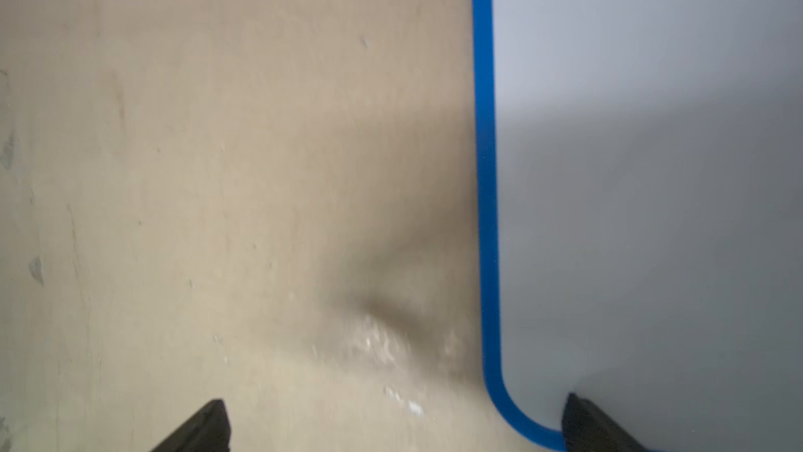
[request] Would the gripper still be short of the blue-edged whiteboard near (685, 191) after advancing 5 cm in the direction it points?
Options: Yes | No
[reply] No
[request] The blue-edged whiteboard near (685, 191) — how much sideways and how much up or down to line up?
Options: right by 7 cm; up by 6 cm | right by 7 cm; down by 6 cm | left by 7 cm; up by 6 cm | left by 7 cm; down by 6 cm
[reply] right by 7 cm; up by 6 cm
